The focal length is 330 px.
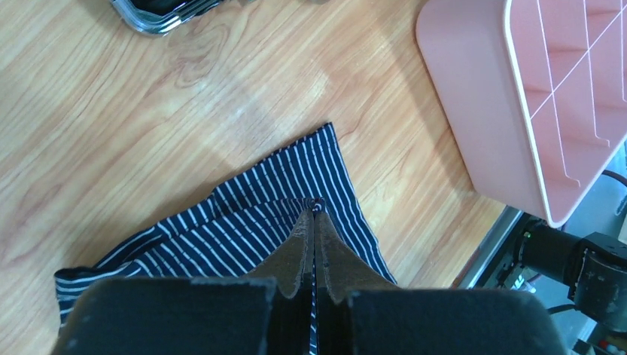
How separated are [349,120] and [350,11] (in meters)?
0.077

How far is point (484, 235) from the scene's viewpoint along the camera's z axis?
39.8 cm

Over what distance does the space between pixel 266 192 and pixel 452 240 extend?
24.2cm

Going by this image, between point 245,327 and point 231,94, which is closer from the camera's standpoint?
point 245,327

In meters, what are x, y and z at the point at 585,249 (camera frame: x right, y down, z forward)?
(0.312, 0.082, 0.365)

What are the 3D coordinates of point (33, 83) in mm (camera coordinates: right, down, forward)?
(-134, -45, 155)

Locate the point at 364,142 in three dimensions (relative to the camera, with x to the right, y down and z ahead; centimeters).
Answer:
(4.2, -2.9, 26.6)

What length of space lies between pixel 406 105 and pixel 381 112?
0.028m

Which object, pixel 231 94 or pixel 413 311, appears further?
pixel 231 94

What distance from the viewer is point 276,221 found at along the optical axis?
226mm

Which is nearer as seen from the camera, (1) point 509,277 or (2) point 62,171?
(2) point 62,171

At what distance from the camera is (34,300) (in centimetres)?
17.6

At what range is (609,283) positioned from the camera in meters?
0.333

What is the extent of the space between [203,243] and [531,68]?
28.9cm

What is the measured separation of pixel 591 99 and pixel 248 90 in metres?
0.330

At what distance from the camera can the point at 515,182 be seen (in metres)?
0.290

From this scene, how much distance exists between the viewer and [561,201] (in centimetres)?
31.2

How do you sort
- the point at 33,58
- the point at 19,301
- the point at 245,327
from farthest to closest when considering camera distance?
the point at 19,301
the point at 33,58
the point at 245,327

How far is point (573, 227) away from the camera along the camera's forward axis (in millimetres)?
528

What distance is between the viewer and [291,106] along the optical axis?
22.6cm

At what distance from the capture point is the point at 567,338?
65.4 cm

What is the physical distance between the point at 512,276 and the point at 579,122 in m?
0.222

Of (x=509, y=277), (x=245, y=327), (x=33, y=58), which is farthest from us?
(x=509, y=277)
